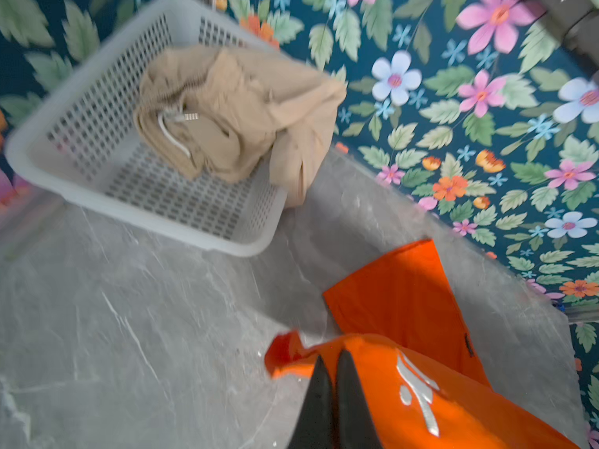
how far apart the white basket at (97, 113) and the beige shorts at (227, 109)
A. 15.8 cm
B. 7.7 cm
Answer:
A
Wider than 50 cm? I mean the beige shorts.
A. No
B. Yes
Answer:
A
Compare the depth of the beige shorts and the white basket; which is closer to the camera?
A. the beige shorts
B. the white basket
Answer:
B
